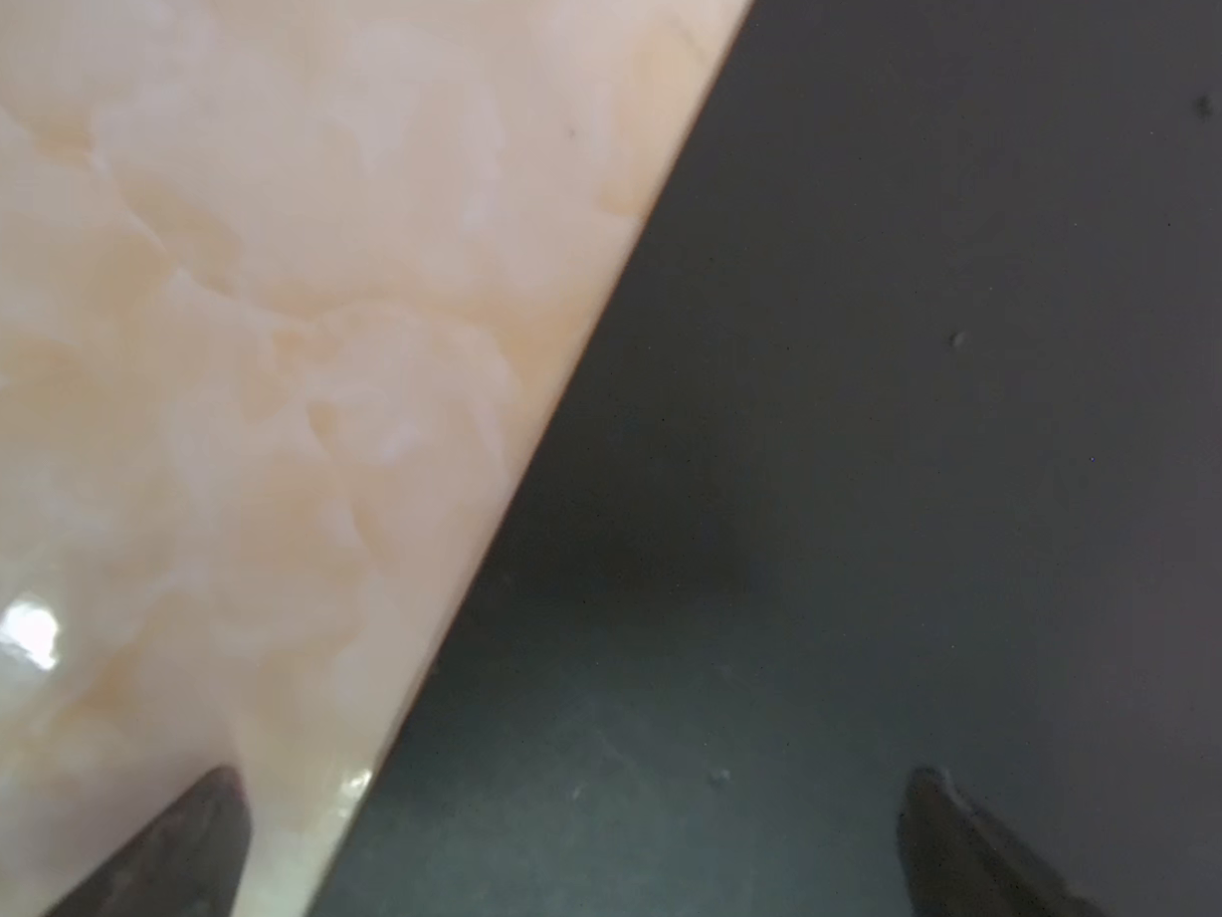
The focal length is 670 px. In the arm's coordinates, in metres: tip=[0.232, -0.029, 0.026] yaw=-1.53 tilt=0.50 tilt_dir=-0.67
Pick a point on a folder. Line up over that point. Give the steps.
Folder: at (980, 449)
Where the gripper would land: (527, 747)
Offset right in the image ~ 0.095 m
Offset up in the image ~ 0.043 m
Image right, in the arm's axes = (cos(yaw), sin(yaw)) = (cos(-1.53), sin(-1.53)) = (0.041, -0.999)
Image up, in the arm's axes = (-sin(yaw), cos(yaw)) = (0.999, 0.041)
Move = offset right * image right + offset up * image up = 0.095 * (0.041, -0.999) + 0.043 * (0.999, 0.041) = (0.047, -0.093) m
New position = tip + move = (0.232, -0.029) + (0.047, -0.093) = (0.279, -0.122) m
Distance to move = sqrt(0.047**2 + (-0.093)**2) = 0.104 m
Lined up before the move (within 0.02 m)? 0.104 >= 0.02, so no
